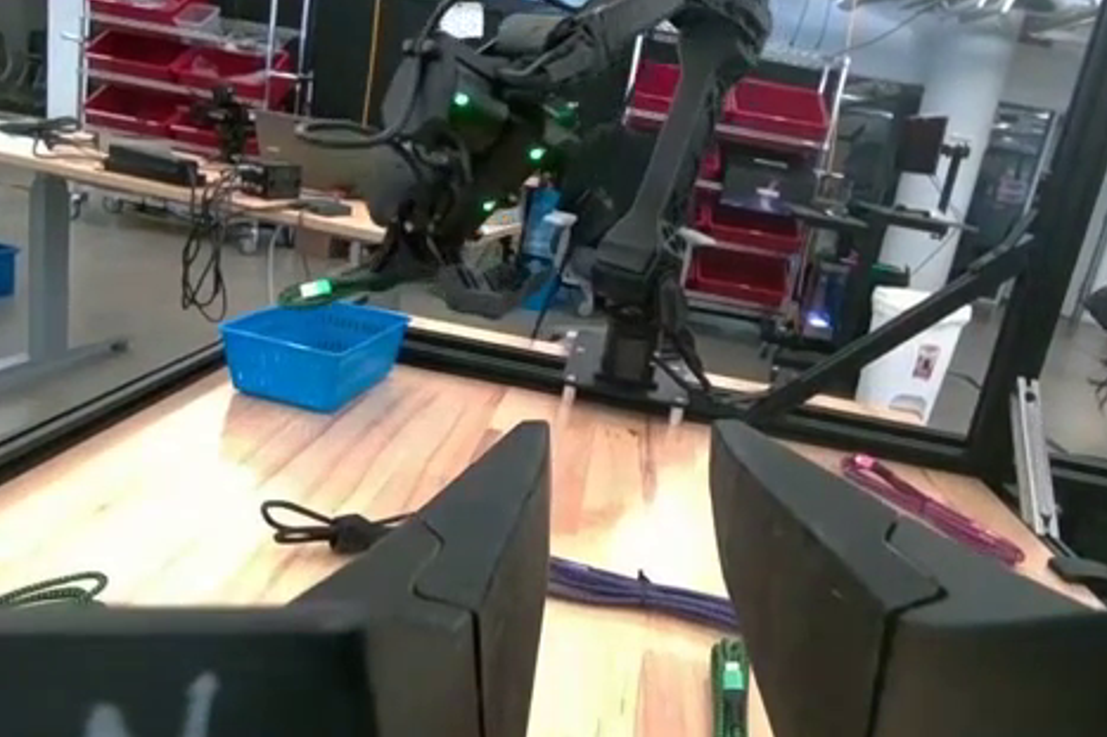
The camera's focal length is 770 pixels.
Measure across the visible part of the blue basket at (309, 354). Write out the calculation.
Real span ~ 14.7 cm
Opposite edges: (228, 365), (396, 353)
Span in pixels = sqrt((396 - 228)**2 + (365 - 353)**2) = 168 px
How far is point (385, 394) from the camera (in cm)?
69.5
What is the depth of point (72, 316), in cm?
311.7
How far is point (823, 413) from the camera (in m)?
0.803
